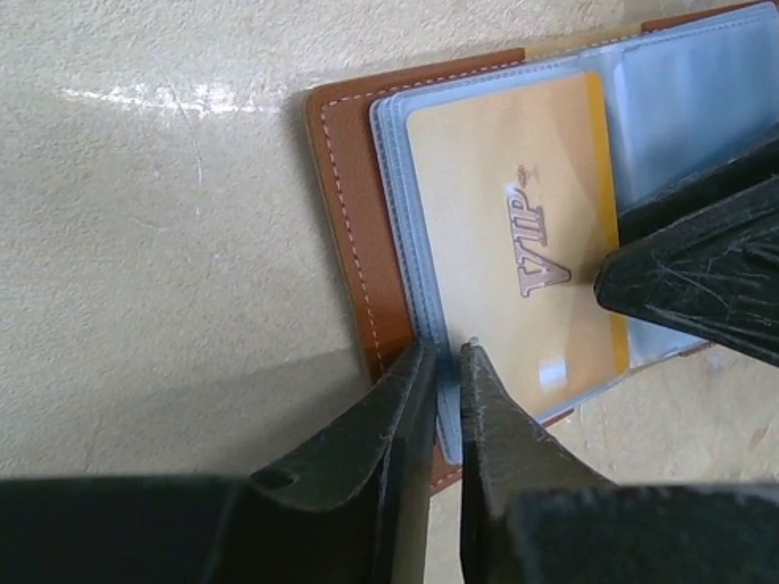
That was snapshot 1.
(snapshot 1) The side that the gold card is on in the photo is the right.
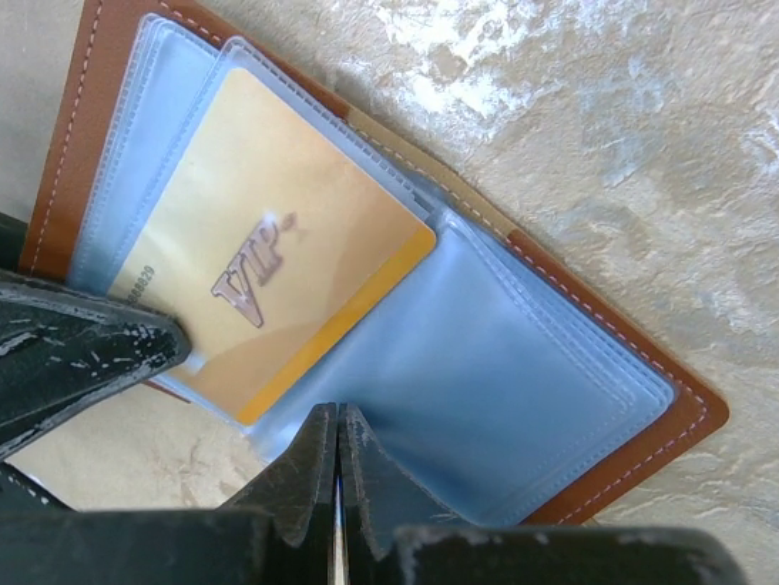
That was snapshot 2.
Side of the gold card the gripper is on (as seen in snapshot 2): right
